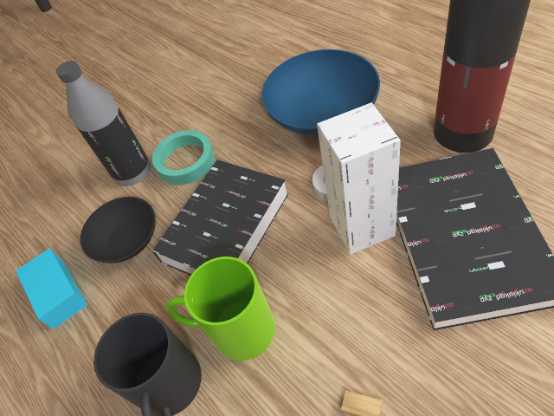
**Question:** Tell me by how much the bowl located at (318, 88) is farther from the camera than the mug located at (224, 301). Measure in mm. Number only.
**Answer:** 230

**Question:** If you measured straight from the block located at (51, 289) to the mug located at (224, 301) with a ruler, what would you get (mm)? Number only.
**Answer:** 243

**Question:** In three-dimensional space, how far apart are the bowl located at (318, 88) and the book located at (222, 217) (mm)? Number only.
**Answer:** 319

**Question:** Work out whether the book located at (222, 217) or the spot at (531, 240) is the more distant one.
**Answer:** book located at (222, 217)

